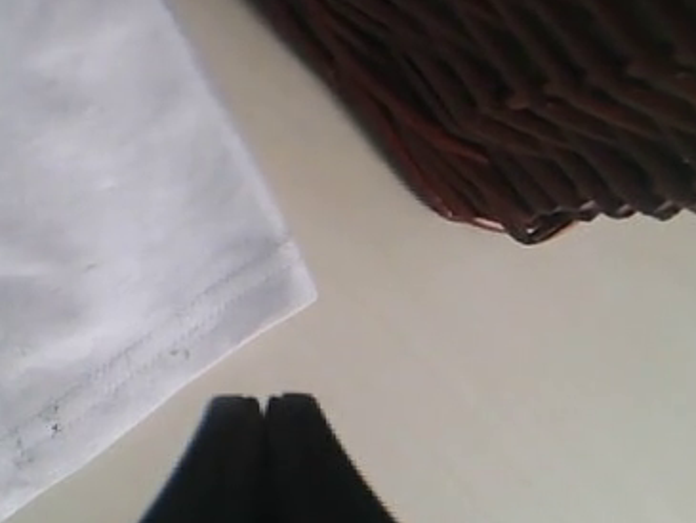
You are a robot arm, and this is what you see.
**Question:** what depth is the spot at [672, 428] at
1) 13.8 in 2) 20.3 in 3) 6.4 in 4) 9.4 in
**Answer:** 1)

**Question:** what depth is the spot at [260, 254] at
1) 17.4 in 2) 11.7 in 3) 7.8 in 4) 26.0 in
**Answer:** 2)

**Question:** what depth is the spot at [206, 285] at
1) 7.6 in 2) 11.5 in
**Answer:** 2)

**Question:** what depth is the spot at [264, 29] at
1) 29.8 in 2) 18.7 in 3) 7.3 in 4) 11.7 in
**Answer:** 4)

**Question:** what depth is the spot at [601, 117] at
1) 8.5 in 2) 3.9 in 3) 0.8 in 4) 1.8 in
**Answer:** 1)

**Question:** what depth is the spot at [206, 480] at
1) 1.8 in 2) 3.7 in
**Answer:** 2)

